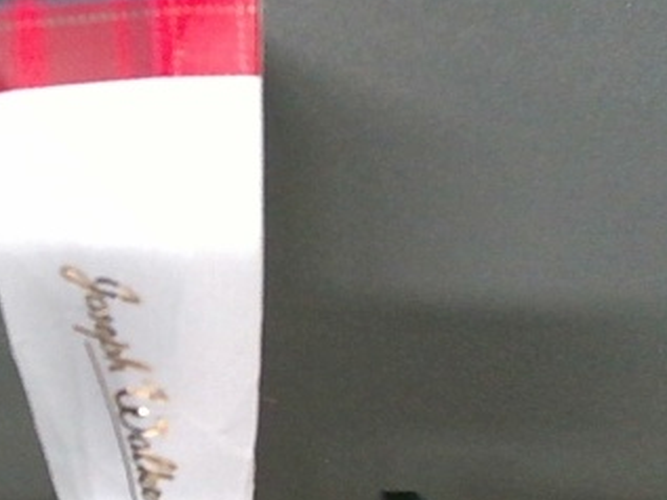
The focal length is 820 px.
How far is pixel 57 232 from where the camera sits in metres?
0.091

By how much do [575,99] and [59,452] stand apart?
0.155 meters

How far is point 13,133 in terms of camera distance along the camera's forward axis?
3.58 inches

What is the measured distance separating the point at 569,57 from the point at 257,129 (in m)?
0.127

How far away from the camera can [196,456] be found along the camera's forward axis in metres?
0.096

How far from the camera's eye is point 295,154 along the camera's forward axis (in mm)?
199

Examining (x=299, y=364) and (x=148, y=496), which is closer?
(x=148, y=496)

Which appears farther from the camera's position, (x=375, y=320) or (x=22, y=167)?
(x=375, y=320)

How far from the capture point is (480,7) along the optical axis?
7.84 inches

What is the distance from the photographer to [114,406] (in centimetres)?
9.2

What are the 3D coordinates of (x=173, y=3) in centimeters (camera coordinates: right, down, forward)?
(-1.8, -2.8, 9.2)

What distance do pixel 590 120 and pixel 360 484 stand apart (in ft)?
0.354

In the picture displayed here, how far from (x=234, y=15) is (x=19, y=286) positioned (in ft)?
0.135

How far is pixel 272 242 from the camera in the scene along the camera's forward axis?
0.202 m

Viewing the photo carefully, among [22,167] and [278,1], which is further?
[278,1]

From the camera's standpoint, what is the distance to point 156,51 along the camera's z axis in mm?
91

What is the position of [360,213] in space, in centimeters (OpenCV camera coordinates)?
(0.6, -0.9, 20.3)

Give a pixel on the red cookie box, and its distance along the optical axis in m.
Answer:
(114,307), 0.092 m
